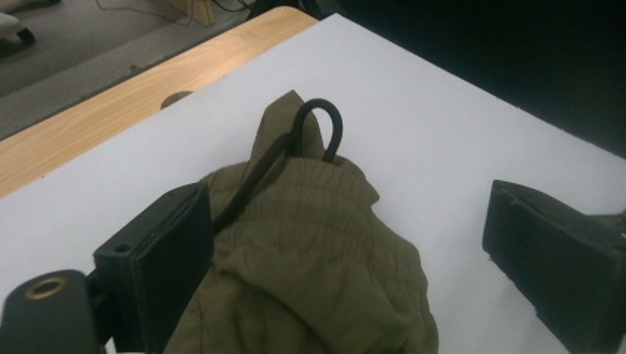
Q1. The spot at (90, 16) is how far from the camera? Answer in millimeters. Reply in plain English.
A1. The z-distance from the camera to the spot at (90, 16) is 1496 mm.

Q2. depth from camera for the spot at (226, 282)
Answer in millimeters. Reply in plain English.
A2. The spot at (226, 282) is at a depth of 141 mm.

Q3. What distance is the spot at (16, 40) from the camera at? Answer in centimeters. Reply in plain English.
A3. The camera is separated from the spot at (16, 40) by 136.5 cm.

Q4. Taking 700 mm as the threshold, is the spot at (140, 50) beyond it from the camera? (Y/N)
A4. Y.

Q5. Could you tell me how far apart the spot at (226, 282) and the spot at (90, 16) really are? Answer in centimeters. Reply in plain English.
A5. Between the spot at (226, 282) and the spot at (90, 16), the distance is 186.8 cm.

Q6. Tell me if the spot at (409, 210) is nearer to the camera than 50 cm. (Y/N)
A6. Y.

